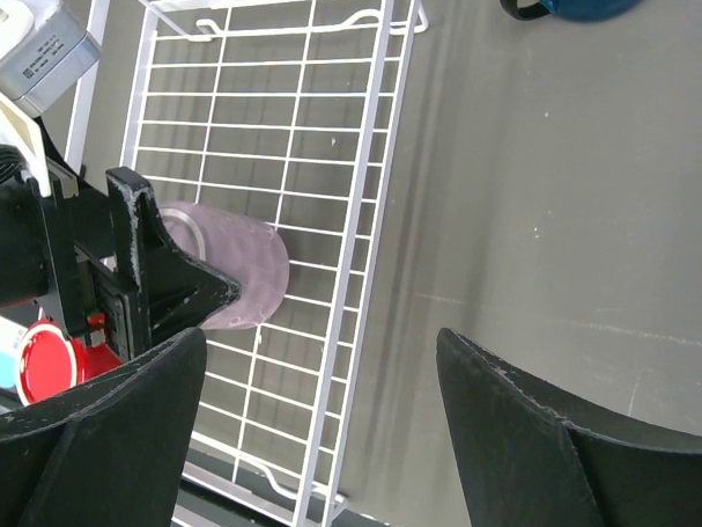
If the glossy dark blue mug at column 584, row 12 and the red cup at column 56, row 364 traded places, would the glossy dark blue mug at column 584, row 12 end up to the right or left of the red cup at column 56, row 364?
Left.
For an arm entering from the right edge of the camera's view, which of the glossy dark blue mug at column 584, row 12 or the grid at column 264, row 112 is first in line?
The glossy dark blue mug.
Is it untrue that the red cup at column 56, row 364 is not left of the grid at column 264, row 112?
Yes.
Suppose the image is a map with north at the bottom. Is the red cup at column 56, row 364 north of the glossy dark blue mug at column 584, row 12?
Yes.
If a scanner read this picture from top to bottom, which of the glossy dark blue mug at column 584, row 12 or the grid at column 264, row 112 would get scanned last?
The grid.
